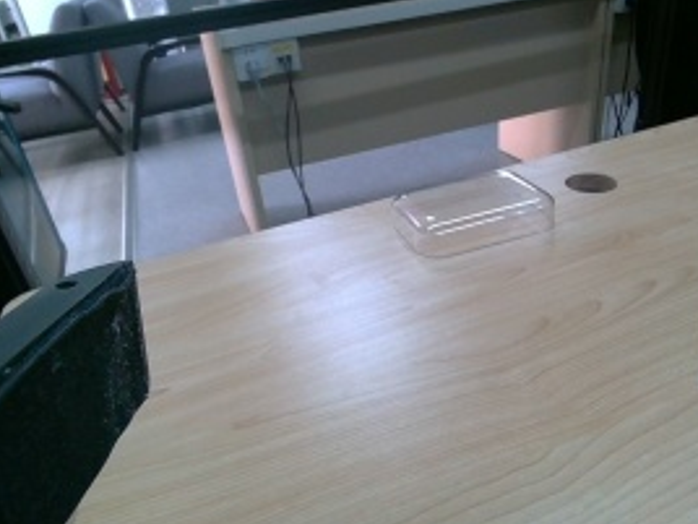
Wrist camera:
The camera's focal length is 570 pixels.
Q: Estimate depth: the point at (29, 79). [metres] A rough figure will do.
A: 3.12 m.
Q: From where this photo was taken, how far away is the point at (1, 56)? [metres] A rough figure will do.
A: 0.98 m.
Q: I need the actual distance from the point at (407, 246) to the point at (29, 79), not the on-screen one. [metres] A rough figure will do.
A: 3.32 m.
